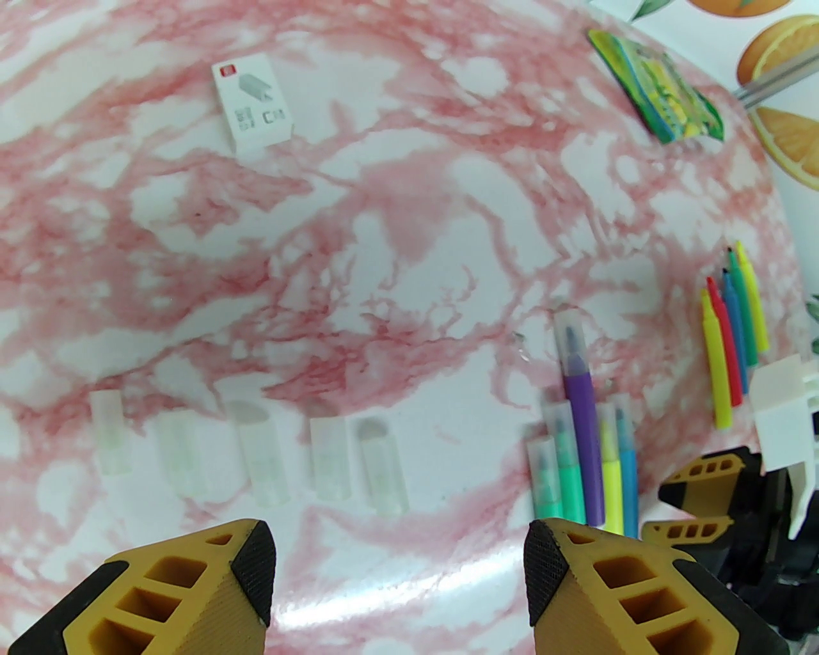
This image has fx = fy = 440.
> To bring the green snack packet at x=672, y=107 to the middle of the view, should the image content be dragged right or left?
left
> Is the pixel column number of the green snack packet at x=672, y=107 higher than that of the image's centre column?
yes
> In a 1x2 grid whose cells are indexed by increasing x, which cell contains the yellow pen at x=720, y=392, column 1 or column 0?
column 1
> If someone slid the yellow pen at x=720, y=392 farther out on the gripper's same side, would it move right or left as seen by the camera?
right
